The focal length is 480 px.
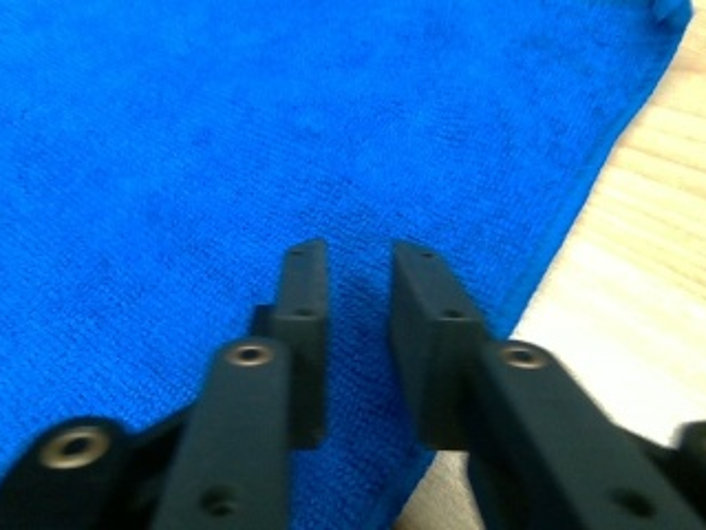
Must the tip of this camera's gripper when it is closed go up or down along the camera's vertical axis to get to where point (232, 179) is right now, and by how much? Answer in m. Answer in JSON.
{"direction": "up", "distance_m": 0.031}

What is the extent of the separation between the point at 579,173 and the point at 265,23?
0.118m

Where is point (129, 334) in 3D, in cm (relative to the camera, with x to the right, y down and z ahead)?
(-5.0, 1.5, 10.3)

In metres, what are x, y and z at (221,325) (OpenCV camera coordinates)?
(-0.028, 0.013, 0.100)

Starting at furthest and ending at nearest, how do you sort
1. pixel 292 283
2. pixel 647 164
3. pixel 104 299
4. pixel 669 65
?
pixel 669 65 → pixel 647 164 → pixel 104 299 → pixel 292 283

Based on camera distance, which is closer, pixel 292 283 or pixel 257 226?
pixel 292 283

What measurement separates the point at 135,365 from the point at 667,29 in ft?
0.612

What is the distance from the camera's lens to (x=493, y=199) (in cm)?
13.4

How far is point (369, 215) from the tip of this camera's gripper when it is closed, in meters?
0.019

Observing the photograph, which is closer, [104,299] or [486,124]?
[104,299]

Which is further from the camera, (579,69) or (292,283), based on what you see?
(579,69)

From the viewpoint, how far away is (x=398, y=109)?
14.7cm

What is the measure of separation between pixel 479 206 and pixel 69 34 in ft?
0.536

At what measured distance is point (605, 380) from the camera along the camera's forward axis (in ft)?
0.358

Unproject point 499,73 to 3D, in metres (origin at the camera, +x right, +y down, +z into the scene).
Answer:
(0.047, -0.061, 0.156)

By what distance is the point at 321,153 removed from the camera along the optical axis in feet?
0.437

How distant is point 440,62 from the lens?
0.159 meters

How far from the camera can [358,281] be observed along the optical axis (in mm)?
107

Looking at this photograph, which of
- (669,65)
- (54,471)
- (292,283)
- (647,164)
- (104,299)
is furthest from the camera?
(669,65)

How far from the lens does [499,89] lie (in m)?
0.153

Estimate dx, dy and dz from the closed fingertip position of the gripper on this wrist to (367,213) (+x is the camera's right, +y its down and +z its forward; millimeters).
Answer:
(3, -19, 4)

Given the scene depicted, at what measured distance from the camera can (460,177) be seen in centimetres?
13.6

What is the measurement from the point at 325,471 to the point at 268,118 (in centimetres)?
10.4

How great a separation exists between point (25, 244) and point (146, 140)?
0.155ft

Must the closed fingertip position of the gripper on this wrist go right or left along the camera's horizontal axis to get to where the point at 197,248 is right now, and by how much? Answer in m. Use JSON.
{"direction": "left", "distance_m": 0.038}

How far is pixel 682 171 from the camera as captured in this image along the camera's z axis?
0.457 ft

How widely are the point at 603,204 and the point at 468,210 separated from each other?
1.56 inches
